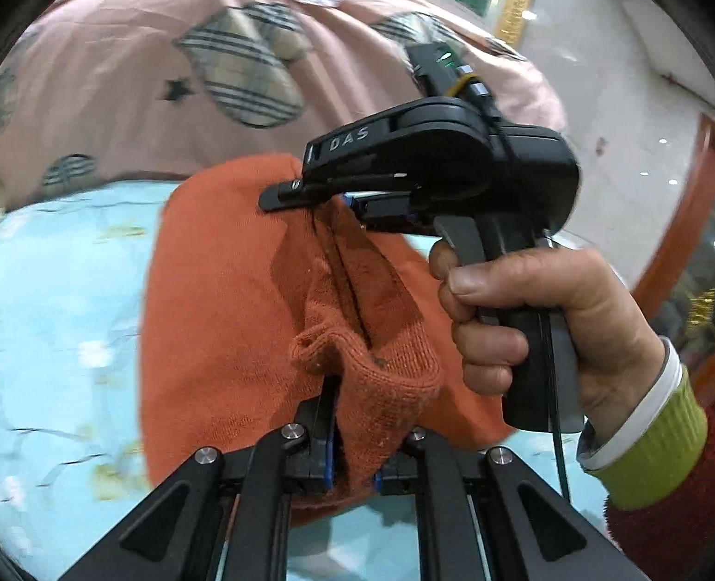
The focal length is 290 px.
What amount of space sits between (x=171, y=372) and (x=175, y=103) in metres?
0.345

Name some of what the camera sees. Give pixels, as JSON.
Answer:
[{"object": "light-blue floral bed sheet", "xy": [58, 293]}, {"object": "orange knit garment", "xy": [219, 316]}]

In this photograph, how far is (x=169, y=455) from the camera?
0.323 feet

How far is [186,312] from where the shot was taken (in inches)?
5.46

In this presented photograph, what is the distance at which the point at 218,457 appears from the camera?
6.3 cm

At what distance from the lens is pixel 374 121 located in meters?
0.096

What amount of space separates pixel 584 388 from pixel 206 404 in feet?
0.571

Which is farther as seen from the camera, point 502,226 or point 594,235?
point 594,235

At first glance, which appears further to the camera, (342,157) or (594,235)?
(594,235)

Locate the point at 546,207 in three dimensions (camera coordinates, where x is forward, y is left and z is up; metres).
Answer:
(0.094, -0.077, 0.035)

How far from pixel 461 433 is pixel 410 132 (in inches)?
7.81

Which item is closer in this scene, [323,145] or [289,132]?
[323,145]

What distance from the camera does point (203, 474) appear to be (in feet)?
0.180

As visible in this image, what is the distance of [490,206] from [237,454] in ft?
0.422

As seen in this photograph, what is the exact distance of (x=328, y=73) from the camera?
317 millimetres

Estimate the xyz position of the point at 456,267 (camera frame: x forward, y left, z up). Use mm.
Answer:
(119, -43, 10)

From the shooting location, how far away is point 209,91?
0.264 meters

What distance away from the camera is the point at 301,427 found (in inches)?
3.11
